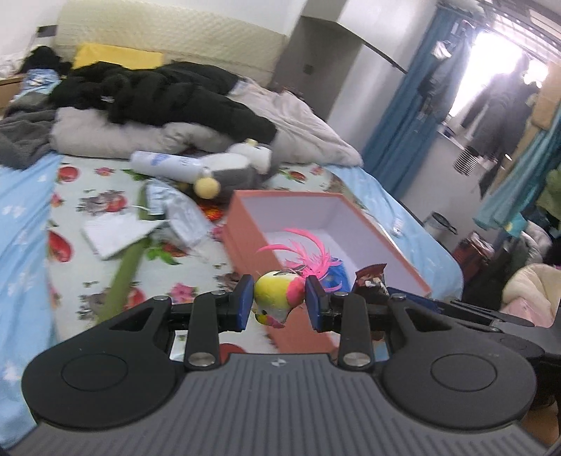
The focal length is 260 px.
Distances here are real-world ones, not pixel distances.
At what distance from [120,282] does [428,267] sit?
87.5cm

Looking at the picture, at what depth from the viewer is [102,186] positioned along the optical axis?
0.54 metres

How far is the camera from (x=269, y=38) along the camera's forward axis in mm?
1840

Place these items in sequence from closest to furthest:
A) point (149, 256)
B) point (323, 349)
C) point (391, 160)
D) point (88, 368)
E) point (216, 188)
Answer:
point (88, 368) → point (323, 349) → point (149, 256) → point (216, 188) → point (391, 160)

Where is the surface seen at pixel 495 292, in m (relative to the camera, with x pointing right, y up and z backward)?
(1.517, -0.494, -1.331)

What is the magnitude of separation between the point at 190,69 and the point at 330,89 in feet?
5.12

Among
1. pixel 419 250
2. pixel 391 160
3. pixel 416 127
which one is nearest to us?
pixel 419 250

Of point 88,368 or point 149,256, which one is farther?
point 149,256

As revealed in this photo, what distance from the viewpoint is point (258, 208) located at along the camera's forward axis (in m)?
0.57

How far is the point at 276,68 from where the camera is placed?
6.805ft

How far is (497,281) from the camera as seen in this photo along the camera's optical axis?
134.8cm

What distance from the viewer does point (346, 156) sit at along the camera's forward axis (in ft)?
4.01

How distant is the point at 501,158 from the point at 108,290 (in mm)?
1905

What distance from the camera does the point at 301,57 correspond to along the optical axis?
2.11 metres

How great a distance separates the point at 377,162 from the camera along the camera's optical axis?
2.72 metres

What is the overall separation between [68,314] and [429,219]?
260.9 cm

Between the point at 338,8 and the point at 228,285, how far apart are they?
207.8cm

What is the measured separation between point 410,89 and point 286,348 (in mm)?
2765

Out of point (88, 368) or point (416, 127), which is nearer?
point (88, 368)

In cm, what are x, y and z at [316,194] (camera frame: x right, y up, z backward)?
(9.0, 6.6, -64.4)

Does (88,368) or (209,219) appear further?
(209,219)

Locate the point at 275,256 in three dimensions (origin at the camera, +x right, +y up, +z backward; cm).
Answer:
(-0.8, -5.4, -40.6)

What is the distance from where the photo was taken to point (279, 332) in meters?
0.40
